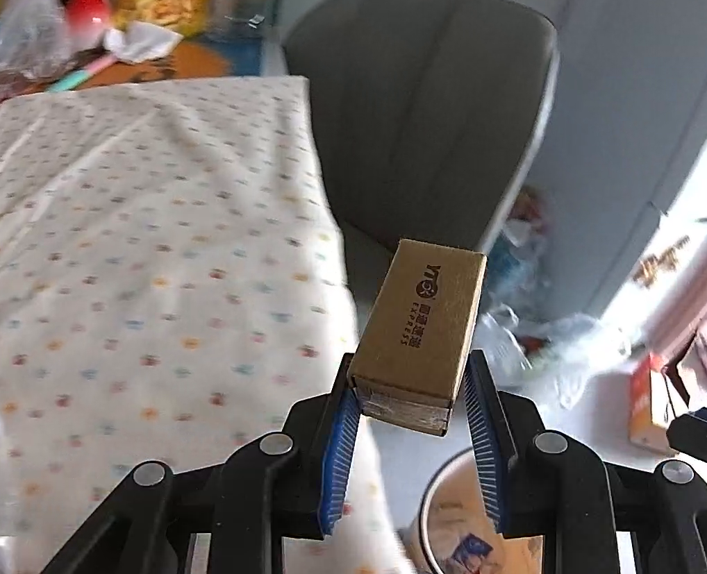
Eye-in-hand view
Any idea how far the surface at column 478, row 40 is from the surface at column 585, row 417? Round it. Around 39 inches.
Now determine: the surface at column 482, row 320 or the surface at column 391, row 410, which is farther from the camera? The surface at column 482, row 320.
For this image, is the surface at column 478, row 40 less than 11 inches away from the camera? no
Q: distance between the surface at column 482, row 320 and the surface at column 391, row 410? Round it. roughly 34 inches
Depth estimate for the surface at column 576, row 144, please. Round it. Its depth is about 37 inches.
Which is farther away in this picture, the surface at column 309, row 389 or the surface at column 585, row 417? Farther: the surface at column 585, row 417
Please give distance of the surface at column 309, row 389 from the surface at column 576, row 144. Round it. Best guess: 40 inches.
